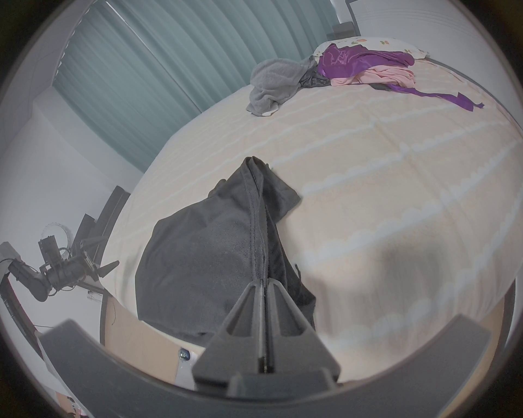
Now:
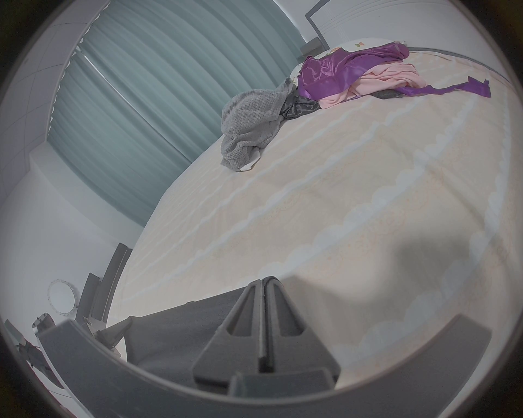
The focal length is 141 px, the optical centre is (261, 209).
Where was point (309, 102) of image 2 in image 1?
[323, 78]
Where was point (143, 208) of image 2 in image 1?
[145, 153]
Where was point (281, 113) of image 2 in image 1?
[300, 82]
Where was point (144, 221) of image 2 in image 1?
[145, 165]
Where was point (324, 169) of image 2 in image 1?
[319, 118]
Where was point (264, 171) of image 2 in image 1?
[281, 117]
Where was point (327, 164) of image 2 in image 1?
[321, 117]
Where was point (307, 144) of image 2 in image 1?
[313, 106]
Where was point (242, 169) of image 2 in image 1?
[263, 114]
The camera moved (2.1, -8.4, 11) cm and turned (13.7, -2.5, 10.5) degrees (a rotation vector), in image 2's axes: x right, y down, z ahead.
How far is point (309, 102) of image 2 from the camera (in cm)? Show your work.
Same point in image 1: (323, 78)
Lens distortion: too large to triangulate
Depth by eye ≈ 26.5 cm
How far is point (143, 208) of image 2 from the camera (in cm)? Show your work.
Same point in image 1: (145, 153)
Lens distortion: too large to triangulate
Depth by eye ≈ 176.7 cm
